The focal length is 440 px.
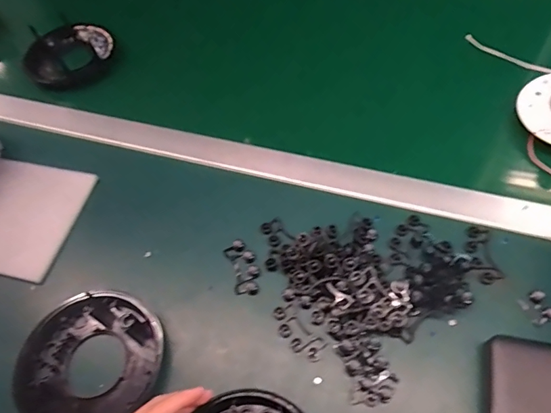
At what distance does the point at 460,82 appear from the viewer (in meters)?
0.893

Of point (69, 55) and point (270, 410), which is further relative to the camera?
point (69, 55)

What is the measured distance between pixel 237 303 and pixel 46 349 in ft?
0.592

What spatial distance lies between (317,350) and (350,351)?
0.104 ft

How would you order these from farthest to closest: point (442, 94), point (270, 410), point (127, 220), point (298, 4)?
point (442, 94), point (298, 4), point (127, 220), point (270, 410)

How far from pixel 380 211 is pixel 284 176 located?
0.389 ft

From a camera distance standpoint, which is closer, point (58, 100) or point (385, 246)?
point (385, 246)

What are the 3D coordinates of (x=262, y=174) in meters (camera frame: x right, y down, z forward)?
(-0.015, -0.038, 0.521)

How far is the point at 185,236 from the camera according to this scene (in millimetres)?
475

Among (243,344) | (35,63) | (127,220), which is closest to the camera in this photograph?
(243,344)

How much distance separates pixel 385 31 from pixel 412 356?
2.165 feet

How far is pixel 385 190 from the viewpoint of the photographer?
49.2cm

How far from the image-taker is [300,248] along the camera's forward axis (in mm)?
441

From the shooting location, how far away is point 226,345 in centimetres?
41.3

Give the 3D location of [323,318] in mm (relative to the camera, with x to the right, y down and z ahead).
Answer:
(45, 105, 405)

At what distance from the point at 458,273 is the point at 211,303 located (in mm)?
243

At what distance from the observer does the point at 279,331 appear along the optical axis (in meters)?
0.408

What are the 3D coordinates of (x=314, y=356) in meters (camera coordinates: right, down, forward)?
(0.036, 0.137, 0.394)

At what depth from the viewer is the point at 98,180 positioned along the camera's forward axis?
1.682 ft

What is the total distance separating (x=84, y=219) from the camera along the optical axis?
49.4cm

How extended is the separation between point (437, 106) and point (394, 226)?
56.5cm

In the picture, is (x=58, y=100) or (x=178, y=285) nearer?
(x=178, y=285)

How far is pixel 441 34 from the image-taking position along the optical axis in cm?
83.8
